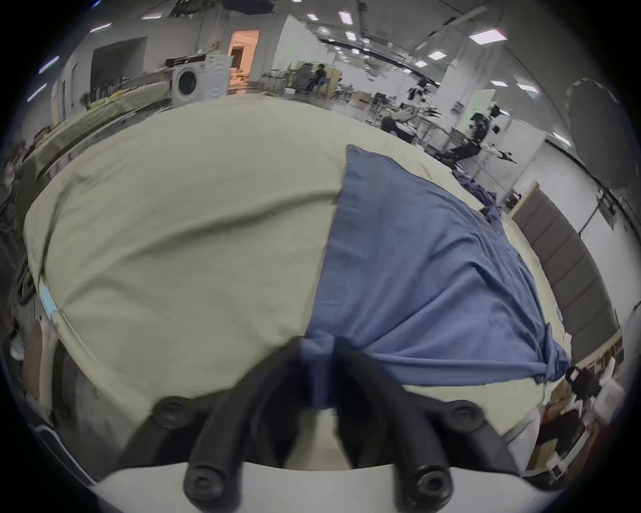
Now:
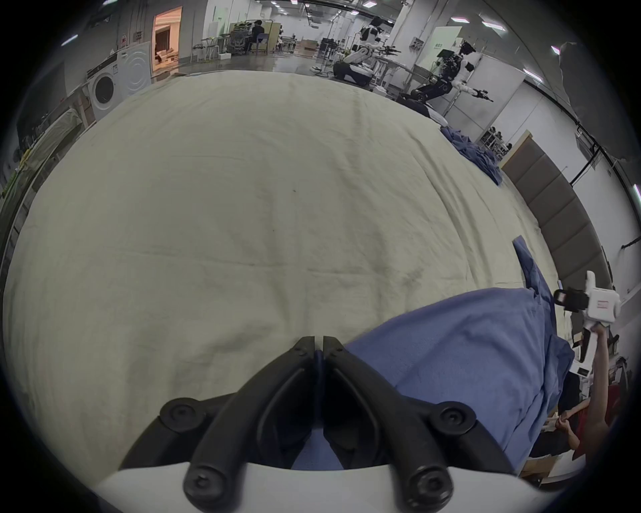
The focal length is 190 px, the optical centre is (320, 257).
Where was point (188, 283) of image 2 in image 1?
[313, 155]
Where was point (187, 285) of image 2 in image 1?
[313, 155]
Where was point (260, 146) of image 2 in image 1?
[339, 140]
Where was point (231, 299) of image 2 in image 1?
[330, 162]
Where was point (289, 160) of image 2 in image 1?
[352, 147]
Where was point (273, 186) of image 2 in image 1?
[346, 150]
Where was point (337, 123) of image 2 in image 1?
[376, 145]
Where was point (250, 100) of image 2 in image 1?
[329, 123]
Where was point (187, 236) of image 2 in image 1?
[312, 148]
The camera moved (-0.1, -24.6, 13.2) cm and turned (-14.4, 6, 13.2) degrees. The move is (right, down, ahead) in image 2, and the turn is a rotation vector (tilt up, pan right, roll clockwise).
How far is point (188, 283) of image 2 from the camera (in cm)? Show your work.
In image 1: (313, 155)
Lens distortion: too large to triangulate
Estimated depth: about 10.4 cm
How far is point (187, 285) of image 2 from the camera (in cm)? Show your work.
In image 1: (313, 155)
Lens distortion: too large to triangulate
Estimated depth: about 10.3 cm
